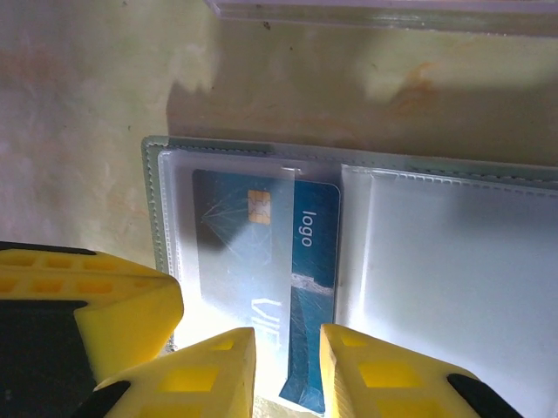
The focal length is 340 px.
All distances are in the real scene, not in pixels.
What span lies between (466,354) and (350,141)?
0.221 ft

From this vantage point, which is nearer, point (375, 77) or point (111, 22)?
point (375, 77)

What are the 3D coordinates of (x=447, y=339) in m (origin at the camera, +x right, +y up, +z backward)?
(0.046, -0.036, -0.093)

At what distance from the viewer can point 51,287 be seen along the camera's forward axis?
99 mm

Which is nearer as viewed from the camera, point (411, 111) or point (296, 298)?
point (411, 111)

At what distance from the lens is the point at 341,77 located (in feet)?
0.317

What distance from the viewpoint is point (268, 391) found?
0.135 meters

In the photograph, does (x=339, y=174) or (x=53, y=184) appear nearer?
(x=339, y=174)

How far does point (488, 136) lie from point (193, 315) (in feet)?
0.411

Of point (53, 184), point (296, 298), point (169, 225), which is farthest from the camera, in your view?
point (53, 184)

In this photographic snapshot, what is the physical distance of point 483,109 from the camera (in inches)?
3.22

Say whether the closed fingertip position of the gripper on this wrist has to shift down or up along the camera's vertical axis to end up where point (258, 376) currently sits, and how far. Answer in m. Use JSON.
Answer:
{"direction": "down", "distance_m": 0.030}

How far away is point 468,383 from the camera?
6.0 cm

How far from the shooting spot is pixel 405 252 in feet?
0.303

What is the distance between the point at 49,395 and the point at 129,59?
121 mm

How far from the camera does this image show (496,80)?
79mm

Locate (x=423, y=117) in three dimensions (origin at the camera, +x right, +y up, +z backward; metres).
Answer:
(0.037, 0.024, -0.089)

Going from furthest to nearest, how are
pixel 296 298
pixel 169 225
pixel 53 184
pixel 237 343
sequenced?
pixel 53 184 → pixel 169 225 → pixel 296 298 → pixel 237 343

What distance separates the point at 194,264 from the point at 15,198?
6.73 inches

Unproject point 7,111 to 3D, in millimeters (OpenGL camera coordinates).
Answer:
(-162, 58, -198)

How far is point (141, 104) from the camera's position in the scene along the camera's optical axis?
140 mm

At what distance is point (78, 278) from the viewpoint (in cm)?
10.6

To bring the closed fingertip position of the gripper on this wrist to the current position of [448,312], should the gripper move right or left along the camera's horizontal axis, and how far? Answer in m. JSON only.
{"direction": "right", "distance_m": 0.043}

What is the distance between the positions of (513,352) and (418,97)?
7.0 cm

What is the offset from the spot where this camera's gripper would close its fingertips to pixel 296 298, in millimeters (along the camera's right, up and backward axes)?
(3, 7, -21)

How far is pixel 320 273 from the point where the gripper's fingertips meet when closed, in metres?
0.024
